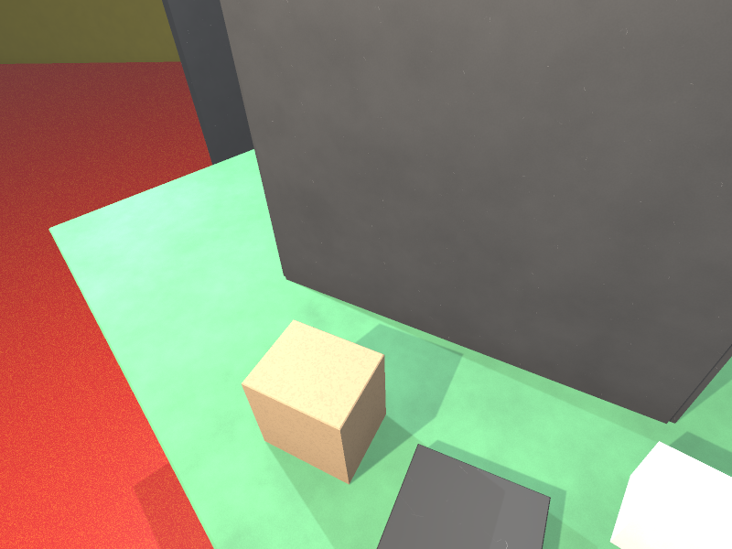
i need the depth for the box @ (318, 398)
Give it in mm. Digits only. 304
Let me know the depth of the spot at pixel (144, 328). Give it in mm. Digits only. 470
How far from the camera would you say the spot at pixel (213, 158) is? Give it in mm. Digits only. 1463
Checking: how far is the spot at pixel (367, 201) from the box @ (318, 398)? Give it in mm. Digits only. 166
